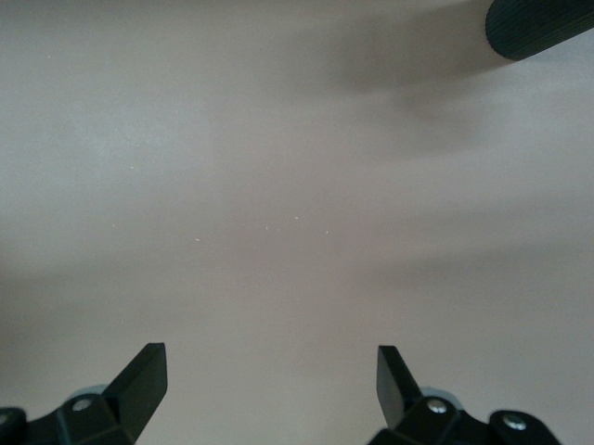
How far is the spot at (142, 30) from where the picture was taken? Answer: I'd estimate 50.6cm.
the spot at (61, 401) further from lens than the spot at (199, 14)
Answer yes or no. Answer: yes
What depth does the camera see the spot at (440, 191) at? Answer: I'd say 53.7cm.
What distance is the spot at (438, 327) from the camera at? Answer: Approximately 57.3cm.
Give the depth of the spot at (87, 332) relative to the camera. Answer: The depth is 58.7cm.
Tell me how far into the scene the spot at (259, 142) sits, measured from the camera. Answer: Roughly 53.0cm from the viewpoint.
